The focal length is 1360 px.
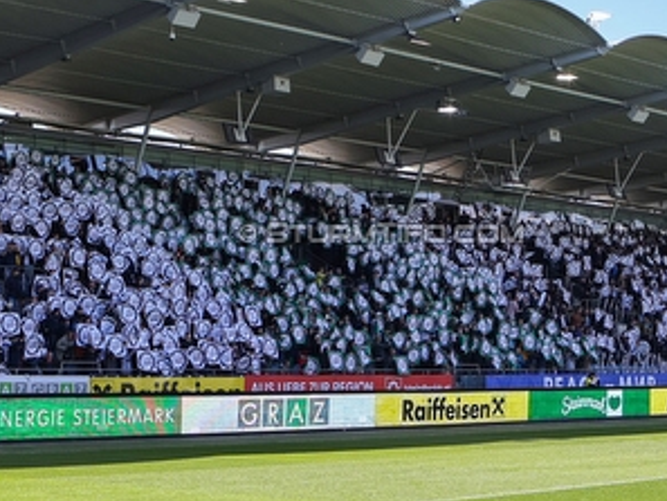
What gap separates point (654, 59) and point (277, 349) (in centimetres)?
1264

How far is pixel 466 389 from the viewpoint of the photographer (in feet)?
128

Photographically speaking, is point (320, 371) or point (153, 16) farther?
point (320, 371)

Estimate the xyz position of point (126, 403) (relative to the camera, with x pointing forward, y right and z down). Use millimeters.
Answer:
(27859, -4187, 3100)

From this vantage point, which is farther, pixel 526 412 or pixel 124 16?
pixel 526 412

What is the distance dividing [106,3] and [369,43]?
6.39m

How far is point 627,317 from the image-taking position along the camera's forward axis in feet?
160

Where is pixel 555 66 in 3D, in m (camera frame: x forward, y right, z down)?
(34.81, 5.75, -4.76)

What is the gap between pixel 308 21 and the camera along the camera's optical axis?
30.9 m

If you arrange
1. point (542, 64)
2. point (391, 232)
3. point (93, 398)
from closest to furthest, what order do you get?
point (93, 398) → point (542, 64) → point (391, 232)

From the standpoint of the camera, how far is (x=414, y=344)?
132 feet

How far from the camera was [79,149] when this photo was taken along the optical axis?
41.1m

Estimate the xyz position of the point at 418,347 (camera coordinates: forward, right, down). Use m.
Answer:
(40.22, 2.55, 2.85)

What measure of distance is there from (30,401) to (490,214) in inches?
1007

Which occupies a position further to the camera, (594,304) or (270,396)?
(594,304)

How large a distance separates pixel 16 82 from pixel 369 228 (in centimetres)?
1272

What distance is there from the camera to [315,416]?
30836 mm

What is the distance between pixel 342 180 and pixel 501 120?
783 centimetres

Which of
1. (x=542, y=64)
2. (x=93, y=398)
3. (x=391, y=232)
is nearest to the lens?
(x=93, y=398)

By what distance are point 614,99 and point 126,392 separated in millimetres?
17042

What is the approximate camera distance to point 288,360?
36736 mm

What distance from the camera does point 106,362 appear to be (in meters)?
31.8

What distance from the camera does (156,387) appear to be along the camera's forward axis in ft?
104
